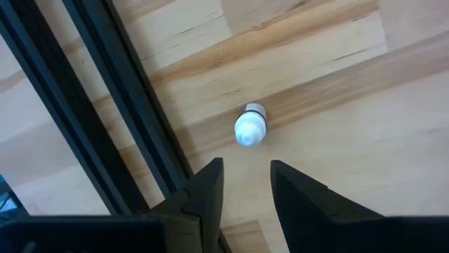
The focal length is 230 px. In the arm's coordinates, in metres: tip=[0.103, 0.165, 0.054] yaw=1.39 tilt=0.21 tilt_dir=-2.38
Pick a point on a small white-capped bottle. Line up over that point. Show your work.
Small white-capped bottle: at (250, 128)
Where the gripper would land: (253, 138)
Gap right in the image ≈ 0.001 m
Gap up in the image ≈ 0.016 m
Image right, in the arm's axes = (cos(yaw), sin(yaw)) = (cos(1.39), sin(1.39)) = (0.180, 0.984)
Image up, in the arm's axes = (-sin(yaw), cos(yaw)) = (-0.984, 0.180)
Move = gap right × image right + gap up × image up = 0.001 × (0.180, 0.984) + 0.016 × (-0.984, 0.180) = (-0.016, 0.004) m
Target = tip + move = (0.103, 0.165) + (-0.016, 0.004) = (0.087, 0.169) m
Length of the move = √((-0.016)² + 0.004²) = 0.016 m
Lined up before the move (within 0.02 m)? 0.016 < 0.02, so yes
